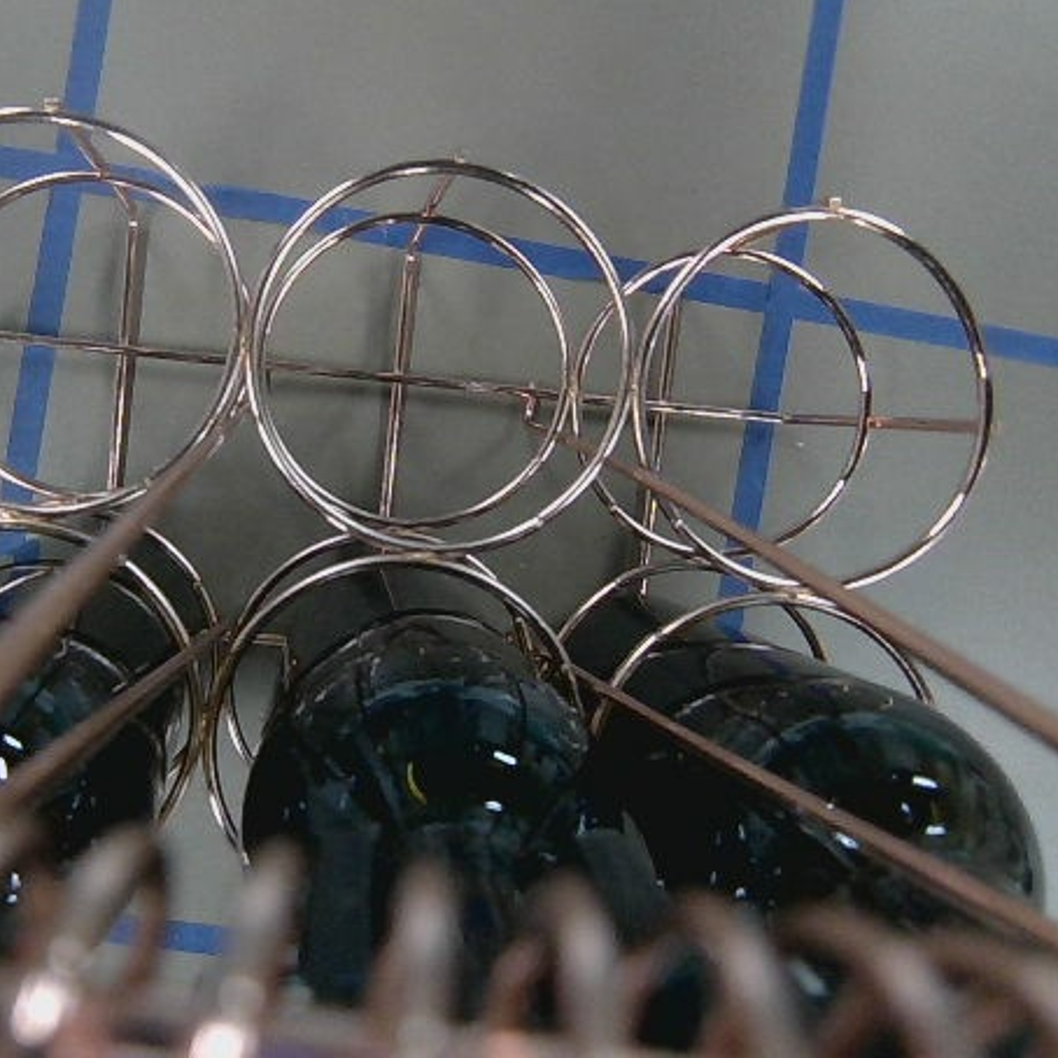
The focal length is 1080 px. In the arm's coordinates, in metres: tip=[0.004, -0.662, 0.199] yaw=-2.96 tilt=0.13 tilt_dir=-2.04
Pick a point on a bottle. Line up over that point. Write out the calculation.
Bottle: at (863, 744)
Where the gripper would land: (475, 896)
Offset right in the picture ≈ 0.083 m
Offset up in the picture ≈ 0.010 m
Picture right, in the arm's axes = (cos(yaw), sin(yaw)) = (cos(-2.96), sin(-2.96)) = (-0.984, -0.181)
Picture up, in the arm's axes = (-sin(yaw), cos(yaw)) = (0.181, -0.984)
Move = offset right × picture right + offset up × picture up = 0.083 × (-0.984, -0.181) + 0.010 × (0.181, -0.984) = (-0.080, -0.025) m
New position = tip + move = (0.004, -0.662) + (-0.080, -0.025) = (-0.076, -0.687) m
Length of the move = √((-0.080)² + (-0.025)²) = 0.084 m
Lined up before the move (within 0.02 m)? 0.084 ≥ 0.02, so no
